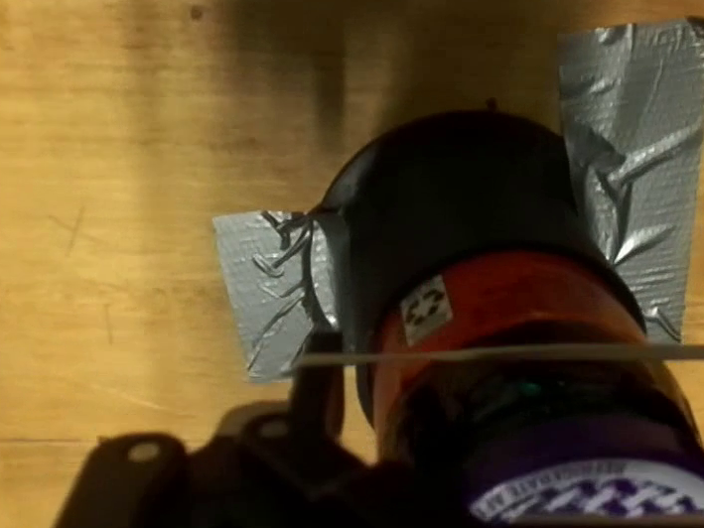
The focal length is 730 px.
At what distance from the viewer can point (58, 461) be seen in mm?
295

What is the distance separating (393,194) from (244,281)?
0.069 metres

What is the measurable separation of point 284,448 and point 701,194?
0.640 ft

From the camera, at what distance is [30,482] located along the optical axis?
300 millimetres

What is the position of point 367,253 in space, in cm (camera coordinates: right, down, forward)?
(0.5, -0.3, 21.2)

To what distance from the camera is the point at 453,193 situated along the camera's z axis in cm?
20.5

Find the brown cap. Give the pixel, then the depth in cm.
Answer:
(517, 293), 16.7 cm

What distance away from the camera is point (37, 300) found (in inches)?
10.20

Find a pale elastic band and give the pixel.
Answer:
(538,352)

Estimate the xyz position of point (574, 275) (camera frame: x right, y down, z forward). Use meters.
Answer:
(0.055, 0.003, 0.176)

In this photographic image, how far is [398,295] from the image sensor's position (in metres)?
0.186

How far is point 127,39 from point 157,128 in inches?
1.09

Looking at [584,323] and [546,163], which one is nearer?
[584,323]

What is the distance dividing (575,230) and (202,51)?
121 millimetres

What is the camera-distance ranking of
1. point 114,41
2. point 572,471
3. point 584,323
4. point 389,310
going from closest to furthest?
point 572,471 → point 584,323 → point 389,310 → point 114,41

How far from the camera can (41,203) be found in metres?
0.242

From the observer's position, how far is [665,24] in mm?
217

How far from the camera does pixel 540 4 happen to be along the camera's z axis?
21.4cm

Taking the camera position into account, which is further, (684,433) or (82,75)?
(82,75)
